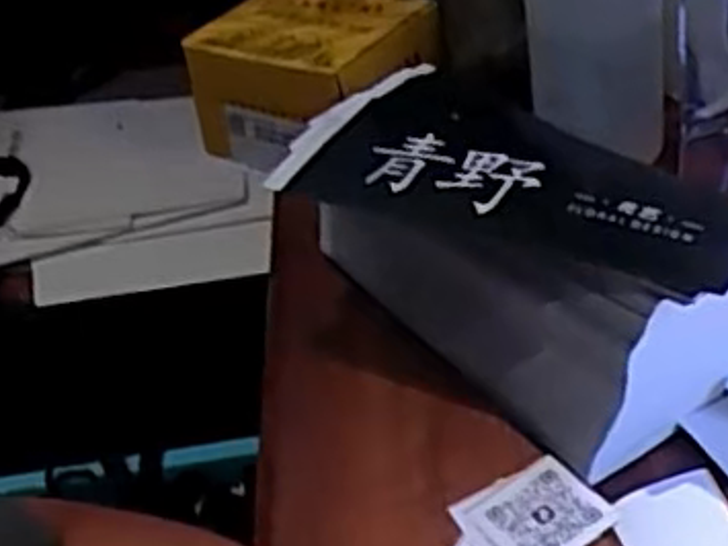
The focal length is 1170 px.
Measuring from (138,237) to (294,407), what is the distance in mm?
580

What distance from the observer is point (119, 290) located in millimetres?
1039

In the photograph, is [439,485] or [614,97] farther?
[614,97]

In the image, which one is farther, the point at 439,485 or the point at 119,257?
the point at 119,257

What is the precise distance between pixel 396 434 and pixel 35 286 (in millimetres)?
617

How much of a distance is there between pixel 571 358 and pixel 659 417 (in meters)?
0.049

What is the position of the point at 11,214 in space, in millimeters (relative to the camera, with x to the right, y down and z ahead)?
(-315, -53, 1117)

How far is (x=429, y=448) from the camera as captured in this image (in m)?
0.497

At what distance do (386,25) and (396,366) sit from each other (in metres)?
0.227

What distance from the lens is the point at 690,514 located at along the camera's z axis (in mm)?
443

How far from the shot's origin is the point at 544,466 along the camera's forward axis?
0.475 meters

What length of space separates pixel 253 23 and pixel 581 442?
0.351 m

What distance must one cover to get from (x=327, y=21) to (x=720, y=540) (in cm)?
39.2

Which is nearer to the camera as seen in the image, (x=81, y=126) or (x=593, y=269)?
(x=593, y=269)

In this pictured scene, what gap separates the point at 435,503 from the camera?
1.557 ft

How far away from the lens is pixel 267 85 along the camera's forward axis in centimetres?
66.3

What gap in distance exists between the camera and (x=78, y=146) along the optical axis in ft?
4.001

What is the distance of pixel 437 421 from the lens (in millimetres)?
507

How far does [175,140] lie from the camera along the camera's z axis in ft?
3.896

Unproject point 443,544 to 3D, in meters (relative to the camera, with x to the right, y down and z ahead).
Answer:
(0.031, 0.106, 0.459)

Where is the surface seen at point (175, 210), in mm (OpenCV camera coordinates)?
(-170, -57, 1107)

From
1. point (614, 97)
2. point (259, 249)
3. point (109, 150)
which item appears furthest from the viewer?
point (109, 150)

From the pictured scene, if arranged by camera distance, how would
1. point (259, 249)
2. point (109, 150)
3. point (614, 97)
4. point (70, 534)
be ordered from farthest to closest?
point (109, 150) > point (259, 249) > point (614, 97) > point (70, 534)
